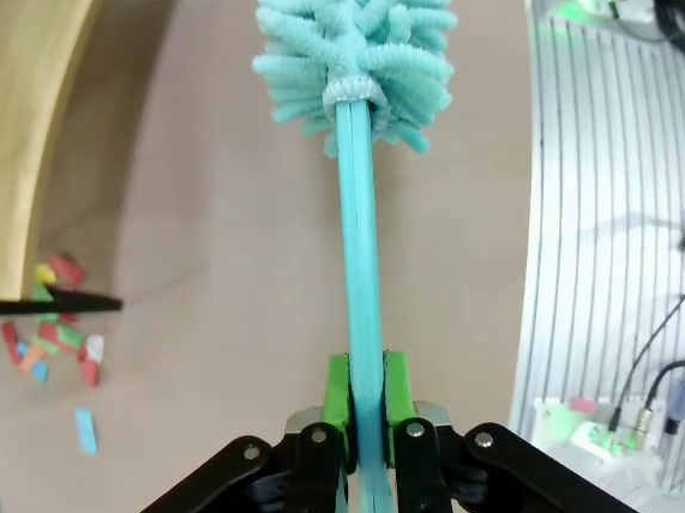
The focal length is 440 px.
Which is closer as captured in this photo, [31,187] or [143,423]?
[31,187]

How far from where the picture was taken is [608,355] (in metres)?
0.523

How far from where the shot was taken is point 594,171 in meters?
0.552

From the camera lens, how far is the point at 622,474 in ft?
1.281

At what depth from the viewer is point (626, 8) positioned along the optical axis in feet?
1.766

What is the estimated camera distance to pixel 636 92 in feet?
1.843

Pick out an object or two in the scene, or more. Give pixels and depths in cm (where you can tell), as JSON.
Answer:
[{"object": "wooden board", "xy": [11, 115], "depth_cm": 25.0}, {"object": "duster", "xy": [356, 55]}, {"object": "scraps", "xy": [53, 343], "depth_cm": 39.4}]

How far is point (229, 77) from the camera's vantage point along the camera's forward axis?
1.371 ft

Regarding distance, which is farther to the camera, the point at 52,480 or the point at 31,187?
the point at 52,480

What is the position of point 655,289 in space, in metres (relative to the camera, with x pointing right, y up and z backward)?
(0.467, -0.050, -0.532)

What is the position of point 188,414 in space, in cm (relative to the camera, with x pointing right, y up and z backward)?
(-15.0, -15.4, -39.0)

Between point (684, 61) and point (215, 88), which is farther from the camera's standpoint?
point (684, 61)

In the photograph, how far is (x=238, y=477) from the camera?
9.2 centimetres

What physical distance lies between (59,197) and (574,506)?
510 mm

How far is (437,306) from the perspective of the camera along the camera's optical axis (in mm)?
397

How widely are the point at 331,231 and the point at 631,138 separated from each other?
1.670ft

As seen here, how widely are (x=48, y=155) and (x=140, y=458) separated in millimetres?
310
